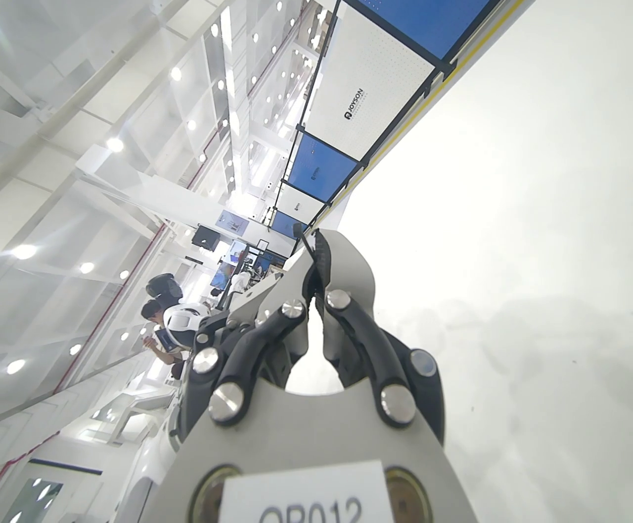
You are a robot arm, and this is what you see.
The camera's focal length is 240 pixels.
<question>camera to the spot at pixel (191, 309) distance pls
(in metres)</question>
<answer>1.49 metres</answer>
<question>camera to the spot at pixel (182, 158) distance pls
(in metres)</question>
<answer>5.29 metres</answer>
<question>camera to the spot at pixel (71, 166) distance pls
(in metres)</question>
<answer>3.66 metres</answer>
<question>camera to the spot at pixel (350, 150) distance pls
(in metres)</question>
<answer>3.05 metres</answer>
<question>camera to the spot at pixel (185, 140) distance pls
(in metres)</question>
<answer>5.15 metres</answer>
